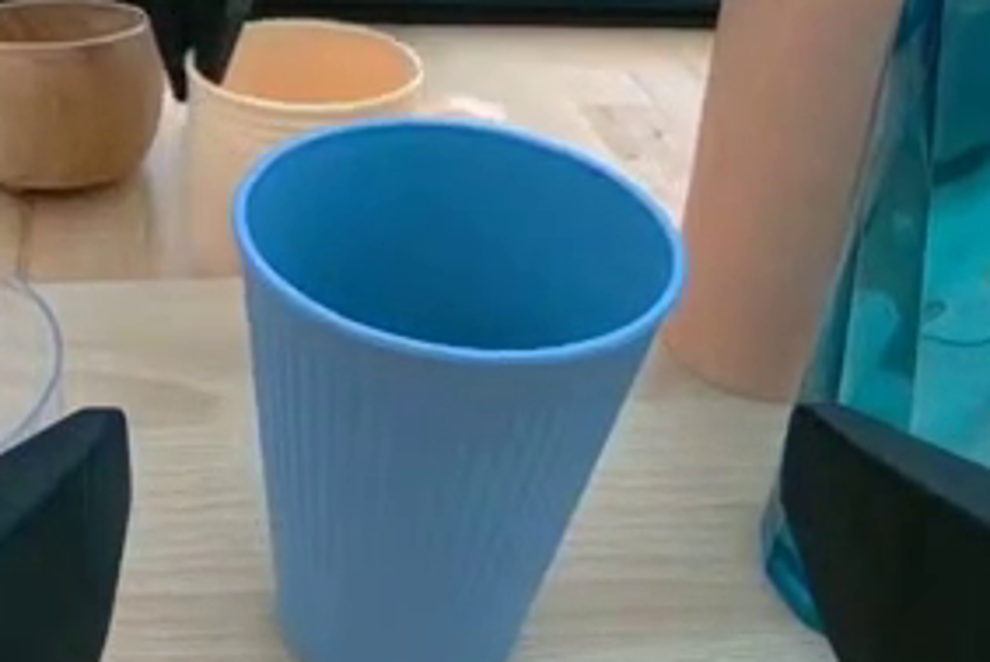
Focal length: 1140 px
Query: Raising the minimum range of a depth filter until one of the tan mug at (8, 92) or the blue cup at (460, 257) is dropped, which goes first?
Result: the blue cup
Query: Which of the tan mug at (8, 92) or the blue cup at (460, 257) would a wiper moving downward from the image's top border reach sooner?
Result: the tan mug
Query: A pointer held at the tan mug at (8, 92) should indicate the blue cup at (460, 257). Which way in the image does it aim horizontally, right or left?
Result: right
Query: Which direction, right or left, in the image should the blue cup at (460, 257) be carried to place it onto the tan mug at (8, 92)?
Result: left
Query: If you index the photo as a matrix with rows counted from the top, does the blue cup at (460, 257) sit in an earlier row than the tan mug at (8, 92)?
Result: no
